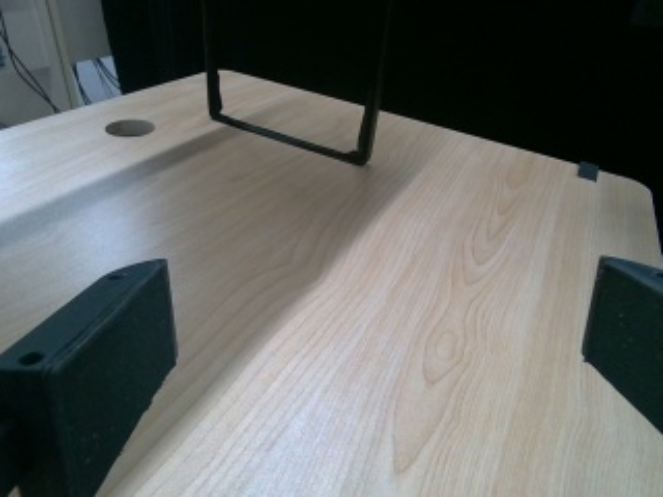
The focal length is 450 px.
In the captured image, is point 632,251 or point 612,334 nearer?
point 612,334

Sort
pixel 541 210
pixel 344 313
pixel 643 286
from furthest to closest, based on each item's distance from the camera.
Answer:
1. pixel 541 210
2. pixel 344 313
3. pixel 643 286

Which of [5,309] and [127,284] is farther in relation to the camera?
[5,309]

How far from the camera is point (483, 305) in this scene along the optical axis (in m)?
0.345

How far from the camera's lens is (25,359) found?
62 millimetres

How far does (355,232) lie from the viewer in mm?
412

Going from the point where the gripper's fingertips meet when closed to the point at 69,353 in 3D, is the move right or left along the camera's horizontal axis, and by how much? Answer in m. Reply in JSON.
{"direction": "left", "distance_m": 0.046}

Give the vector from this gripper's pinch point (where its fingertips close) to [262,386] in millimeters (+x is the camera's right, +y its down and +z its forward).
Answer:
(-50, 74, 151)

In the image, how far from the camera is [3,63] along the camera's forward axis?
4.723 feet

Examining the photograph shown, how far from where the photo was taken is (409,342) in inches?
12.02

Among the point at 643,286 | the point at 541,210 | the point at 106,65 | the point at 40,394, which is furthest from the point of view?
the point at 106,65

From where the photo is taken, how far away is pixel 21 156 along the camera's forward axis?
464mm

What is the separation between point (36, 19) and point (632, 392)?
1.887 m

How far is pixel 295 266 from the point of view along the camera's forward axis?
362mm

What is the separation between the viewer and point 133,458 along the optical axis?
223mm

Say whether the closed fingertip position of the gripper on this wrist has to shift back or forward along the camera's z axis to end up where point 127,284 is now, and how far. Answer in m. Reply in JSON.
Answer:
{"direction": "back", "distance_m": 0.031}

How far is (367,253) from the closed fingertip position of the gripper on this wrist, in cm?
27.3

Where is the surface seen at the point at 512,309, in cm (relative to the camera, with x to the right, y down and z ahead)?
(13.8, 4.7, 34.4)

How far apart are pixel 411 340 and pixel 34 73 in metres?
1.758

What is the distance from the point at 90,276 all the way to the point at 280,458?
0.198 m

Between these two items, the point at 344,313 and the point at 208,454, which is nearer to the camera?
the point at 208,454

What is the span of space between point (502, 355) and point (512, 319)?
0.131 feet

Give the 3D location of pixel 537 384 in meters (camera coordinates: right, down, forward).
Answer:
(0.131, 0.087, 0.286)

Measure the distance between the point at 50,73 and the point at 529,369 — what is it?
1832mm

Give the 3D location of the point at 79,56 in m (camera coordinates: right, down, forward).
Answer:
(-0.918, -0.699, 1.628)

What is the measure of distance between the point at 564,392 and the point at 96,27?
1.906m

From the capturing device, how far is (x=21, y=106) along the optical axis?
1.725 metres
